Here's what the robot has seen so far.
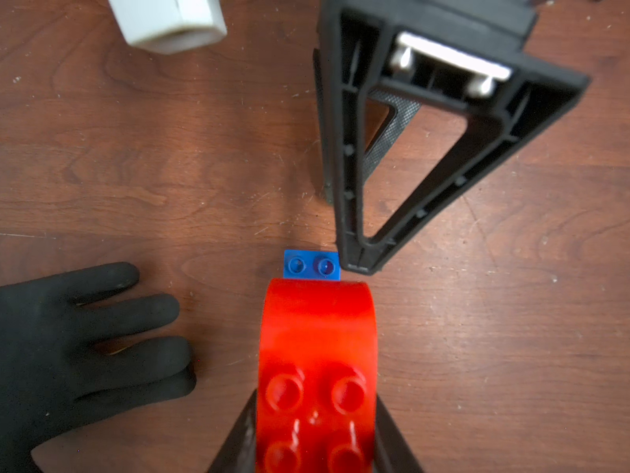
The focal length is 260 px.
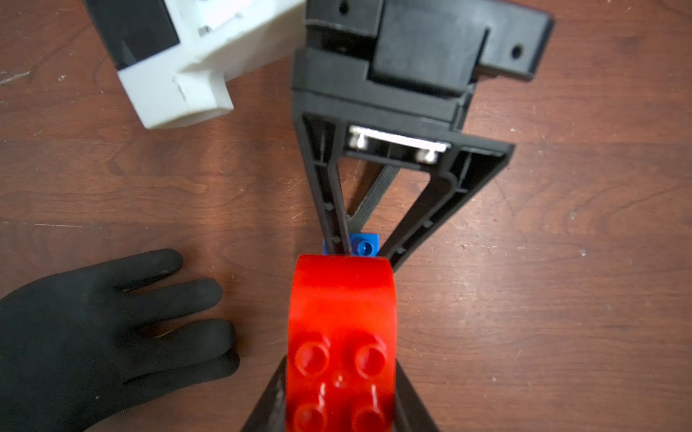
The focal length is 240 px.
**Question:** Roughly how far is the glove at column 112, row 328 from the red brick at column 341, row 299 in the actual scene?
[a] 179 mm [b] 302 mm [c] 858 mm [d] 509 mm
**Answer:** a

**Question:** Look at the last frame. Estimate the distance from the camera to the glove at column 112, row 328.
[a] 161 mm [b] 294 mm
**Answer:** a

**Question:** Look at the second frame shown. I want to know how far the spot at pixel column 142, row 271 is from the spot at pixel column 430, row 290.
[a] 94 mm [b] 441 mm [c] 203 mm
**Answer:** c

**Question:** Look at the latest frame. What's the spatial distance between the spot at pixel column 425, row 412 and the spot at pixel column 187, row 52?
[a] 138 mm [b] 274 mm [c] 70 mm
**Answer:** a

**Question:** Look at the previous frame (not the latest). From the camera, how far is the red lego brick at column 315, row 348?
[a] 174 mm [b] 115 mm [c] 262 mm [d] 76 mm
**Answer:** d

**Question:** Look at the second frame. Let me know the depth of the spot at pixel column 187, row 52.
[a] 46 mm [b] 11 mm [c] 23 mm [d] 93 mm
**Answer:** d

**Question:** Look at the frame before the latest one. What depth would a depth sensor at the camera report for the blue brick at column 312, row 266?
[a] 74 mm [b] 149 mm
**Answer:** b

